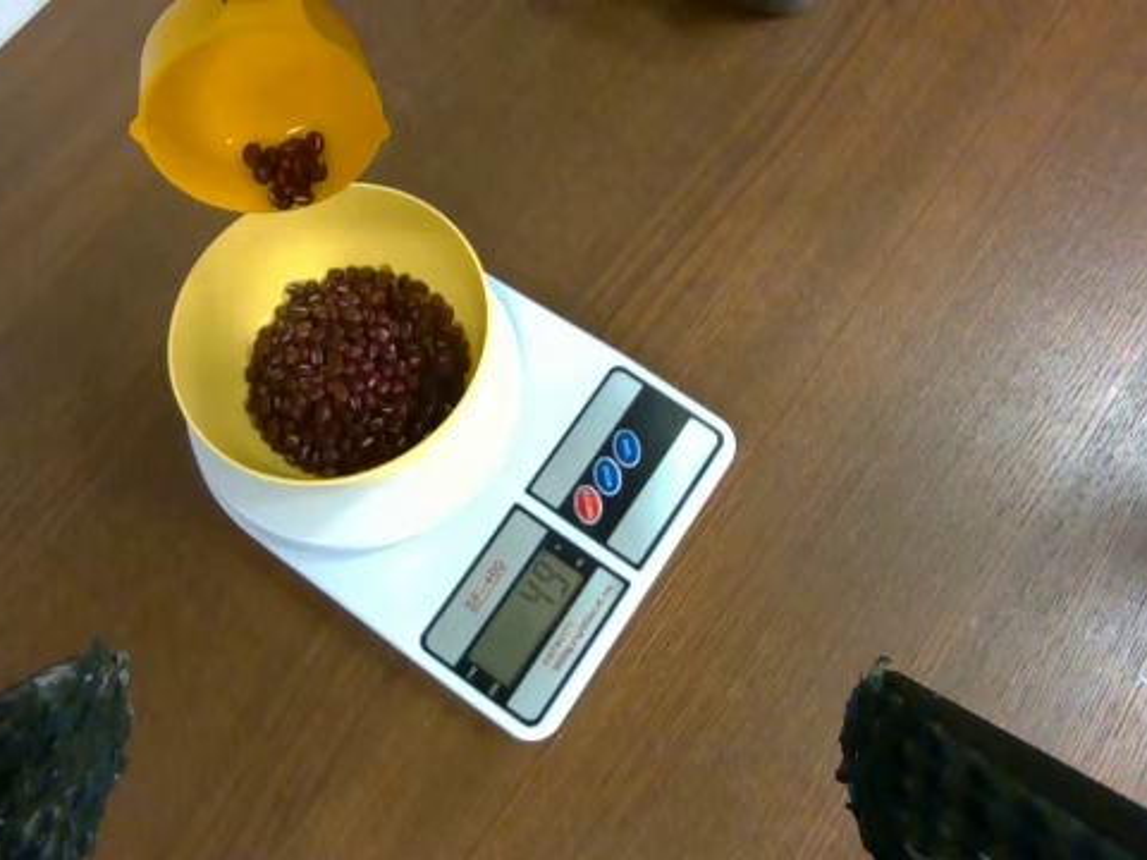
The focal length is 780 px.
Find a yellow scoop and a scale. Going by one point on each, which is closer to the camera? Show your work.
Yellow scoop: at (261, 96), depth: about 20.4 cm
Scale: at (548, 335), depth: about 33.8 cm
Depths: 20.4 < 33.8
Closer: yellow scoop
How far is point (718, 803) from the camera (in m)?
0.294
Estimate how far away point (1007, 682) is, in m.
0.298
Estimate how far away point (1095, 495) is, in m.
0.317
